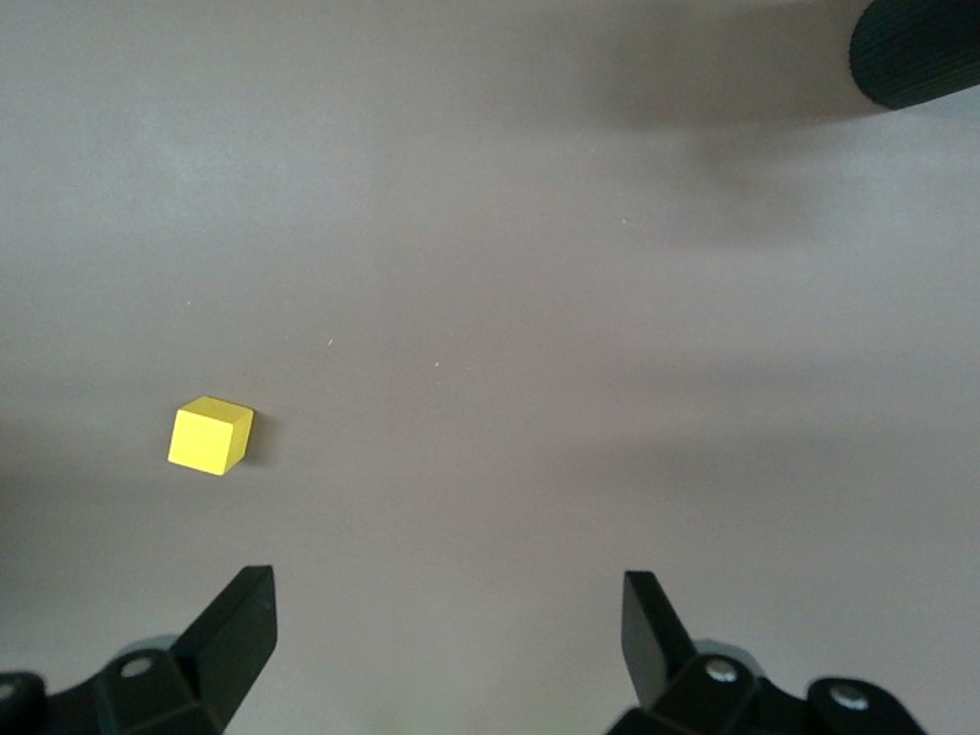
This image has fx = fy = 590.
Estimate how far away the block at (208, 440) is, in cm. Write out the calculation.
Physical size ≈ 6.6 cm
Edges: (201, 471), (219, 399)
Apparent size = √((219 - 201)² + (471 - 399)²) = 74 px
Distance from the camera = focal length · physical size / apparent size = 590 · 6.6 / 74 = 52.6 cm
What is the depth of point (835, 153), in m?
0.510
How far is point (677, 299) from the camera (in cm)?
53.4
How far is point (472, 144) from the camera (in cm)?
50.4
